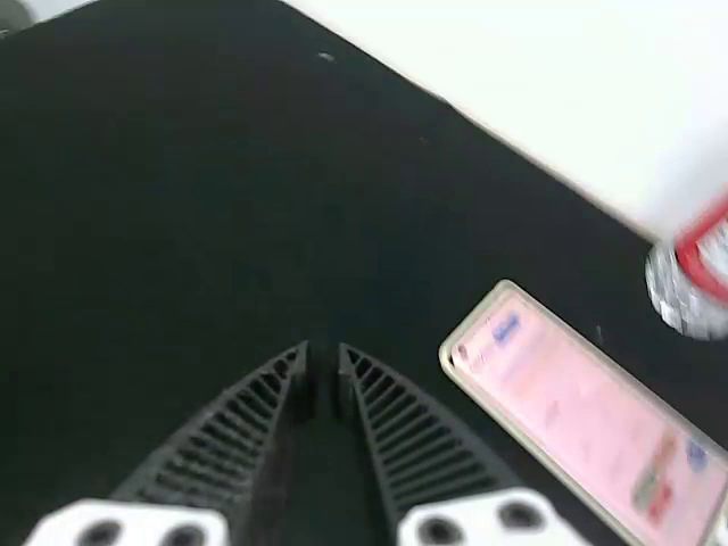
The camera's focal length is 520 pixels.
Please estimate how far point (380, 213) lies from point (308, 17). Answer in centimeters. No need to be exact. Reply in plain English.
I get 22cm.
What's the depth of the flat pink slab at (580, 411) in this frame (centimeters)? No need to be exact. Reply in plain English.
Maybe 30cm.
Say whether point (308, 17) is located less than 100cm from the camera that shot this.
yes
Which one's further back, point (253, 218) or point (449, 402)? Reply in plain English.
That's point (253, 218).
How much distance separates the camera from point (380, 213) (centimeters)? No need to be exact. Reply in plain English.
About 35cm from the camera.
